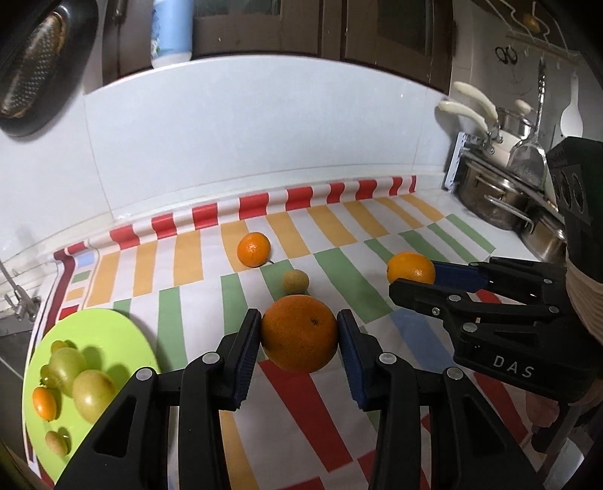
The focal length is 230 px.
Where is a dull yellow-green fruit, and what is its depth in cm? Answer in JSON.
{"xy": [296, 281], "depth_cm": 23.4}
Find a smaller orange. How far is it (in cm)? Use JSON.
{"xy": [254, 245], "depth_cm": 25.3}
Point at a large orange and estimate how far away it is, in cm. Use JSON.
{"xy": [298, 325], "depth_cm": 10.3}
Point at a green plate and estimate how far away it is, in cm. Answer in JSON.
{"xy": [112, 344], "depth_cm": 16.2}
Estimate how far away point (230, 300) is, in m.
0.23
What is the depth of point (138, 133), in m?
0.22
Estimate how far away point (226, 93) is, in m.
0.24
